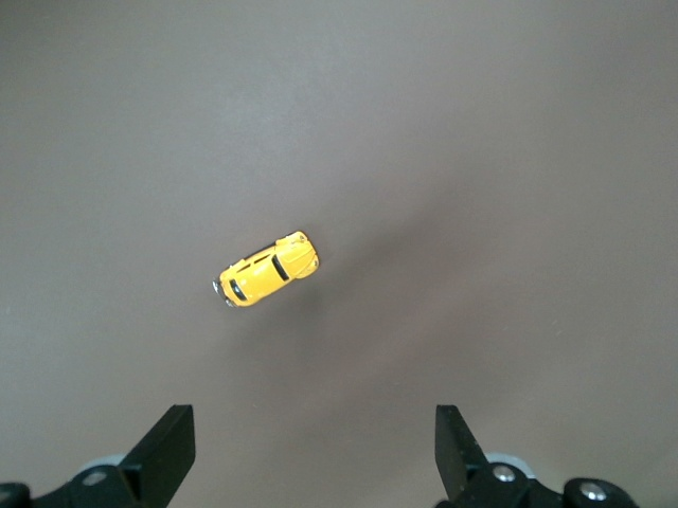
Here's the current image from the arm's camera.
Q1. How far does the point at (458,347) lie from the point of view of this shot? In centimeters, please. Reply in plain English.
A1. The point at (458,347) lies at roughly 49.4 cm from the camera.

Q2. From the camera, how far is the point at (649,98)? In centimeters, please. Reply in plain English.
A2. The point at (649,98) sits 44.3 cm from the camera.

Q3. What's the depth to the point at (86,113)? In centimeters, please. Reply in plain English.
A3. Measured from the camera, the point at (86,113) is 39.9 cm away.

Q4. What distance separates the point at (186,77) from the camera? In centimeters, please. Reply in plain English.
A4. The camera is separated from the point at (186,77) by 39.9 cm.

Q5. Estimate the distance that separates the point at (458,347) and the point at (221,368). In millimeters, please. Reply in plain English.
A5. A straight line from the point at (458,347) to the point at (221,368) would be 280 mm long.

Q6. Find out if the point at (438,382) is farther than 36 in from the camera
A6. no

